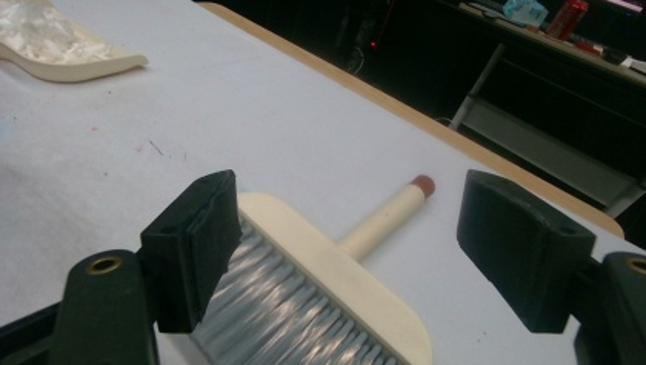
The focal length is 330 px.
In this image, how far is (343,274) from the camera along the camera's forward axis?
0.676ft

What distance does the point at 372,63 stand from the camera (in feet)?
6.592

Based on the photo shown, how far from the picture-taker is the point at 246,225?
0.223 m

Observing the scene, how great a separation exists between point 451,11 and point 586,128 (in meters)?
0.827

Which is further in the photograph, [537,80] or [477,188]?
[537,80]

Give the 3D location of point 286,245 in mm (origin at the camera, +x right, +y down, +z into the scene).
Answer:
(-23, 40, 212)

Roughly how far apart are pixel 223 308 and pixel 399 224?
5.90 inches

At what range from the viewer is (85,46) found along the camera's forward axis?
1.147 ft

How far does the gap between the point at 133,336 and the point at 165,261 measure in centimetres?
1.9

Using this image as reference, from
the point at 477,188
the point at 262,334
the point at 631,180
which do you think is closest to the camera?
the point at 477,188

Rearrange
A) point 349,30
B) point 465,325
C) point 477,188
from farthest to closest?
point 349,30 → point 465,325 → point 477,188

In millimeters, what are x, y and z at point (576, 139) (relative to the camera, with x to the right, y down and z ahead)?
(1079, -184, 1415)

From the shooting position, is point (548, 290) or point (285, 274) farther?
point (285, 274)

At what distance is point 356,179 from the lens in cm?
32.3

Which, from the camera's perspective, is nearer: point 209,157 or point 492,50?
point 209,157

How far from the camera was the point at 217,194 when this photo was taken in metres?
0.084

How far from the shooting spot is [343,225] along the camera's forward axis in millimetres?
271

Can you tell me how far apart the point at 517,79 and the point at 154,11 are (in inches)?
57.10

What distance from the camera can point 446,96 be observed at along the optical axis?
65.97 inches

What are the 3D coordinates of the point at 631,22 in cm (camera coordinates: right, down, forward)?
(120.5, -62.5, 130.7)

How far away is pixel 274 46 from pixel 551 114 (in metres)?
1.363

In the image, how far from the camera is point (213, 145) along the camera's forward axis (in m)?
0.303

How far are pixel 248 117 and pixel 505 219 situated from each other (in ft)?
1.015
